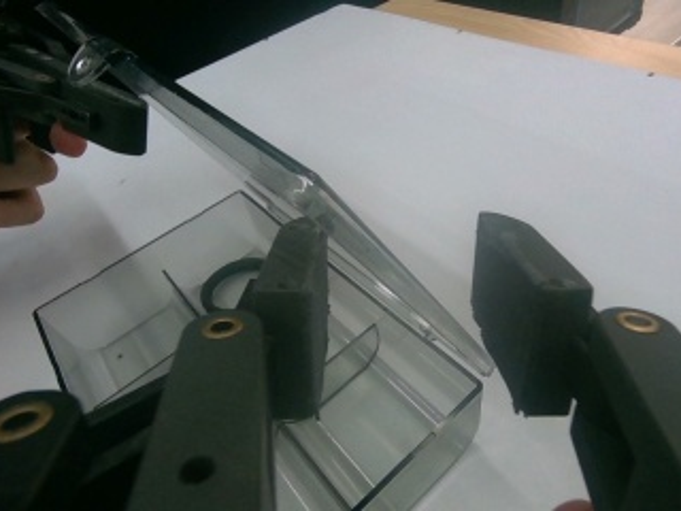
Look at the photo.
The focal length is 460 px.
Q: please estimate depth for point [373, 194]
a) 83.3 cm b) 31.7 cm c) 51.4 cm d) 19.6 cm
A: b) 31.7 cm
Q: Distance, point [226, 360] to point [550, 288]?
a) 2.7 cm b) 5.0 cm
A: b) 5.0 cm
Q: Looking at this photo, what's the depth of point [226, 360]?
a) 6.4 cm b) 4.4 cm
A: a) 6.4 cm
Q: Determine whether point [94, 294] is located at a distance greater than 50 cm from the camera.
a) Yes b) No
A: b) No
